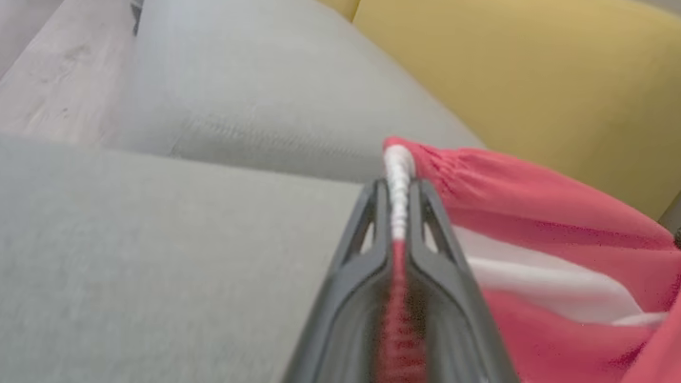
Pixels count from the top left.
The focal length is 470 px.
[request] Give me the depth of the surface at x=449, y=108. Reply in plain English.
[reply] It's about 1.003 m away.
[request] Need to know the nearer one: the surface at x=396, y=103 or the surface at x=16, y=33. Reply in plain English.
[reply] Pretty sure it's the surface at x=396, y=103.
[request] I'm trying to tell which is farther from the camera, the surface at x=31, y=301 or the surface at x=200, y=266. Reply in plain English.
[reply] The surface at x=200, y=266 lies farther out.
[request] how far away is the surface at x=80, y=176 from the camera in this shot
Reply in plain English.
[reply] Its depth is about 0.301 m.
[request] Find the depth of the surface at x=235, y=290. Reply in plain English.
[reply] Roughly 0.250 m from the viewpoint.
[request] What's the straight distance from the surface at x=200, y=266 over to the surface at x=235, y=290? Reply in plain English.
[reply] I get 0.024 m.
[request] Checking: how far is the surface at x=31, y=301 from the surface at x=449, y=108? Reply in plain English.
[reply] Somewhere around 0.905 m.
